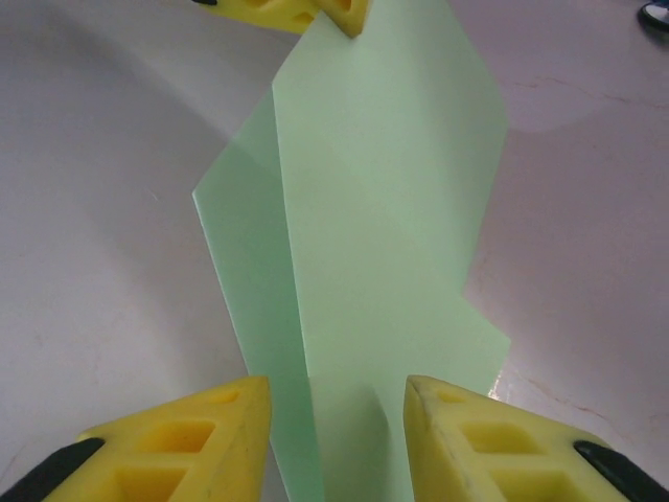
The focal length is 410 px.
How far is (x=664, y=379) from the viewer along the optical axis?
6.44 inches

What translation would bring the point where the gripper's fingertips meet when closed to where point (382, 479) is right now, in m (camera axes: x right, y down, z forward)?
(0.011, 0.024, 0.010)

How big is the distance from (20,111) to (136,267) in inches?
2.49

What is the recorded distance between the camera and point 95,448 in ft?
0.204

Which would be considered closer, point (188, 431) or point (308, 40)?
point (188, 431)

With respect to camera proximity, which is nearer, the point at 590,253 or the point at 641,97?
the point at 590,253

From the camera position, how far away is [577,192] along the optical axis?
190mm

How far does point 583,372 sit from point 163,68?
7.57 inches

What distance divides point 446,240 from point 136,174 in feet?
0.361

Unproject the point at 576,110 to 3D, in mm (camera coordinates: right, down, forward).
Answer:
(128, -74, 213)

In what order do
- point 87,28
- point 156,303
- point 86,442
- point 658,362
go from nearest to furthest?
point 86,442 < point 156,303 < point 87,28 < point 658,362

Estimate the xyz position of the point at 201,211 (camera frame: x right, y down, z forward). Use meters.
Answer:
(-0.042, -0.013, 0.132)

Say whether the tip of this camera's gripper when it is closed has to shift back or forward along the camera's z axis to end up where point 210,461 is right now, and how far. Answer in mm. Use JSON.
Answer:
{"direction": "back", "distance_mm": 35}

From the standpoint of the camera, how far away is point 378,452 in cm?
10.5

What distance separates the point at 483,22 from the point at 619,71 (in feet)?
0.303

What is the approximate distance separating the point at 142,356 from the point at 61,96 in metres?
0.090

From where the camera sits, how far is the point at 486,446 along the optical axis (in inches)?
2.87

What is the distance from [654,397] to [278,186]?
0.166m

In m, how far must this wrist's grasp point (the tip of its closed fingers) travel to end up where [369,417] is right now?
0.018

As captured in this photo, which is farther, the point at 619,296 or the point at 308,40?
the point at 619,296

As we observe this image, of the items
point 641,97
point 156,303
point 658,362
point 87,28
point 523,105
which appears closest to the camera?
point 156,303

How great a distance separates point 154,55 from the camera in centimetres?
14.9

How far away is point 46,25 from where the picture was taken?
0.141m

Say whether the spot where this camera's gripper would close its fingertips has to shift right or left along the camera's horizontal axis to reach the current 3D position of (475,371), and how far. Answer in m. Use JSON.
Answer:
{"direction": "right", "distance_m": 0.047}

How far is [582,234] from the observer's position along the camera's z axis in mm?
180

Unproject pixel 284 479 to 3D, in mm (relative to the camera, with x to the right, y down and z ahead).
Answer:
(-13, 62, 111)

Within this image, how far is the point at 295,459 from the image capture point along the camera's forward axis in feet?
0.354
